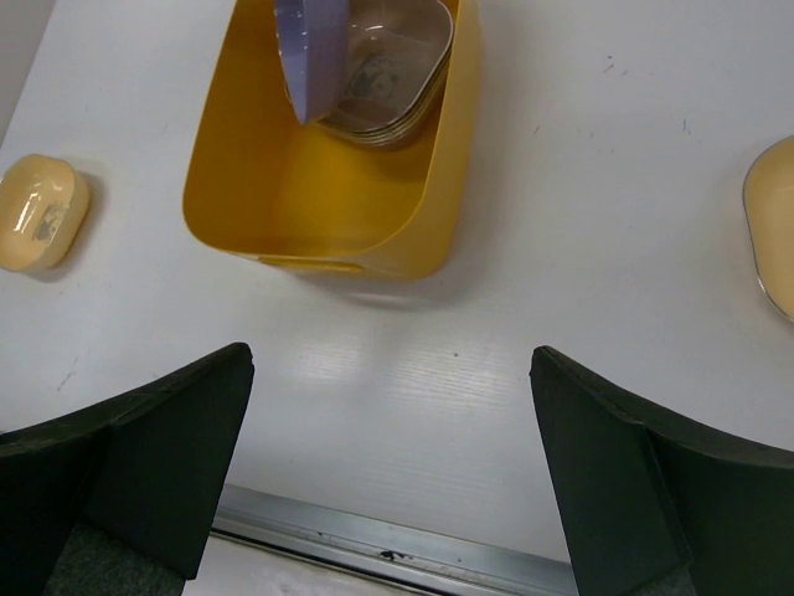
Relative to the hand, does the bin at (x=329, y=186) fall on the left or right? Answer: left
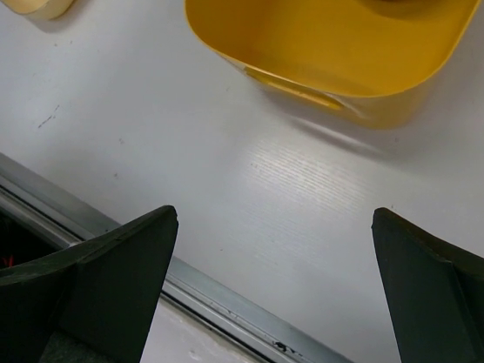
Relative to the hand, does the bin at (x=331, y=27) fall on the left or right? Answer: right
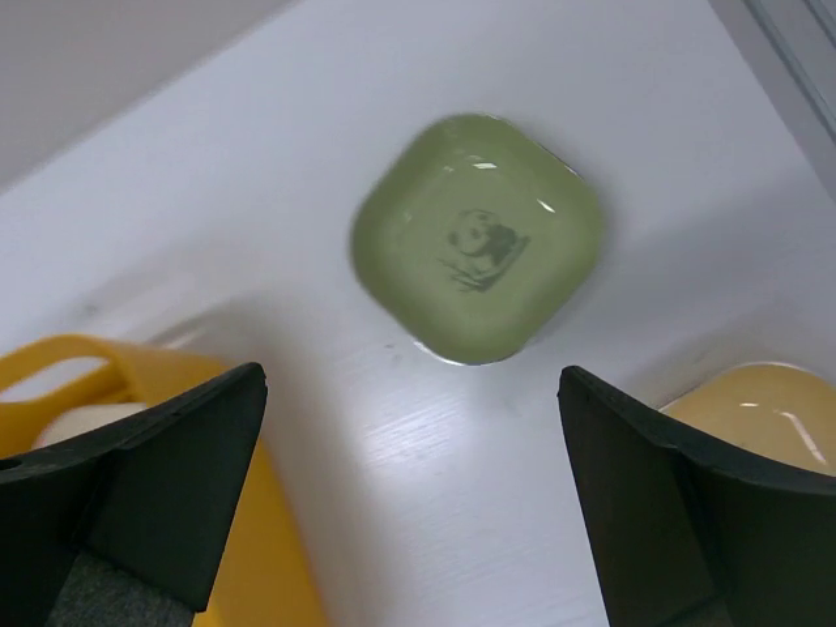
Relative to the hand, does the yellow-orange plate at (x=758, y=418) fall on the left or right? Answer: right
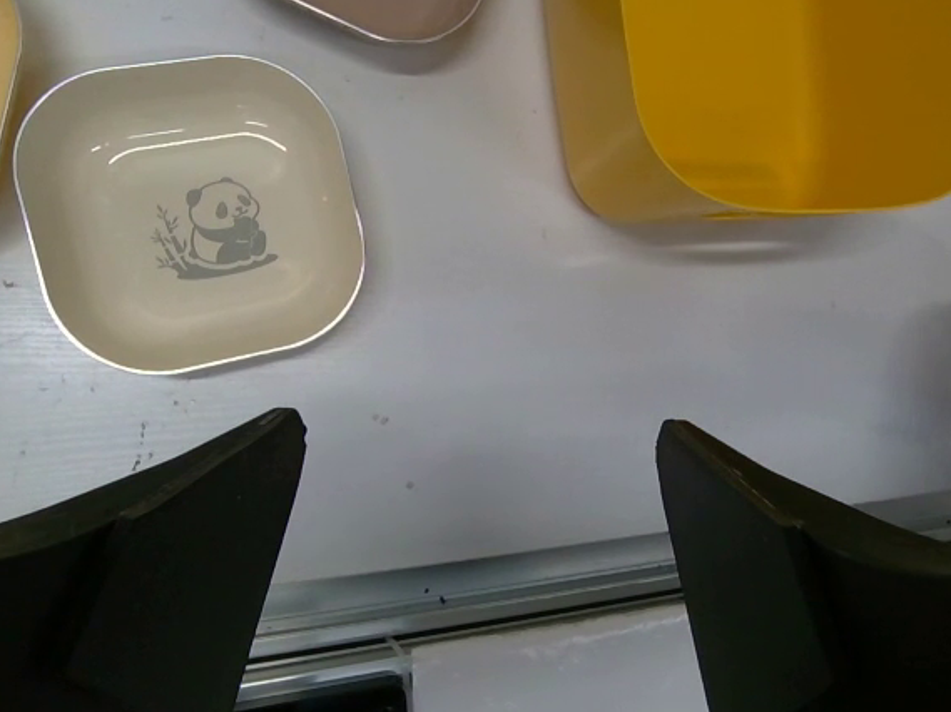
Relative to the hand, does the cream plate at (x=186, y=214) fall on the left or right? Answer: left
